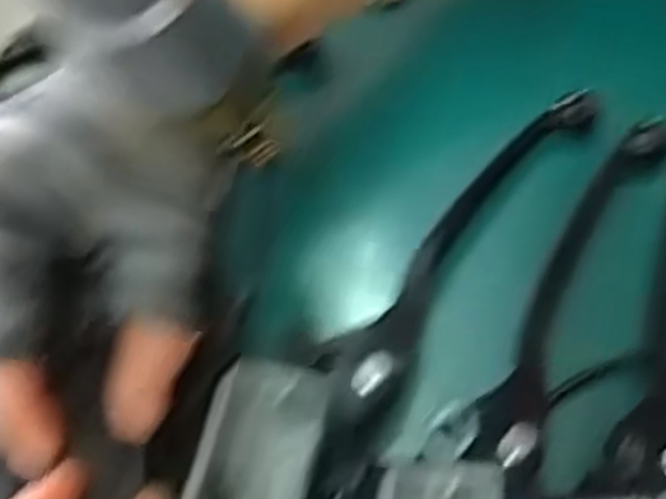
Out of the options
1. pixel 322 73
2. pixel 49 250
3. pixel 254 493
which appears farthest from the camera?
pixel 322 73

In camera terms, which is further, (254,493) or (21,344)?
(254,493)

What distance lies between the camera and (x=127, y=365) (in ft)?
0.942

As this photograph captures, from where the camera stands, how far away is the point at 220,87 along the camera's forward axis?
0.844 feet

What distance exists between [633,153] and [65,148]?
21.5 cm

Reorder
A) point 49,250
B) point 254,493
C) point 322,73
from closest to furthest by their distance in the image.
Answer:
point 49,250, point 254,493, point 322,73

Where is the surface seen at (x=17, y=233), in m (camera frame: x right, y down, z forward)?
(-0.084, -0.004, 0.270)

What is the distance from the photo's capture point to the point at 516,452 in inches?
12.54

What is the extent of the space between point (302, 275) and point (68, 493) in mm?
194

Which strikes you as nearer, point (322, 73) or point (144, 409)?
point (144, 409)

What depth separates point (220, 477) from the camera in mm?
320

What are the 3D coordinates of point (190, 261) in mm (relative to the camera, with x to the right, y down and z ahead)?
(-41, 4, 291)

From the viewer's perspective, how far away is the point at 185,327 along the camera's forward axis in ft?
0.959

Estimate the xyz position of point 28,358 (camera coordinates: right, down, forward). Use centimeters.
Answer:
(-8.5, 3.1, 28.1)

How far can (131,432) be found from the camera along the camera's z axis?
29.0 centimetres

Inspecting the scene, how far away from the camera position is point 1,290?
10.78 inches

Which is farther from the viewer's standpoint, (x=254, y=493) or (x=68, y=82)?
(x=254, y=493)

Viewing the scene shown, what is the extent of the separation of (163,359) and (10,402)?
1.71 inches

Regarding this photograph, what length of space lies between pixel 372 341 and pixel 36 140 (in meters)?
0.135

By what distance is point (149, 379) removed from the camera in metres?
0.291

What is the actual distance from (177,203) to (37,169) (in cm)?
4.1

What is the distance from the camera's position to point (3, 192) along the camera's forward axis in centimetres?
26.5
